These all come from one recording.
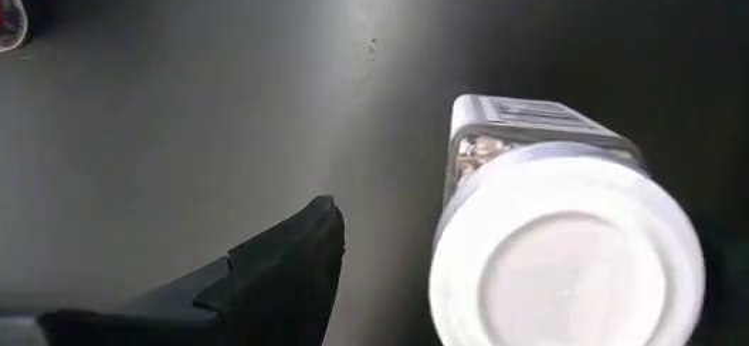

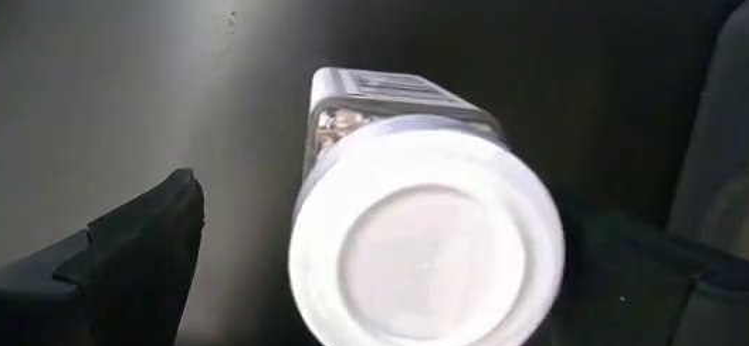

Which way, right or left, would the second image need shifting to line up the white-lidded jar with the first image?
right
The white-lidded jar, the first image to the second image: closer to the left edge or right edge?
left edge
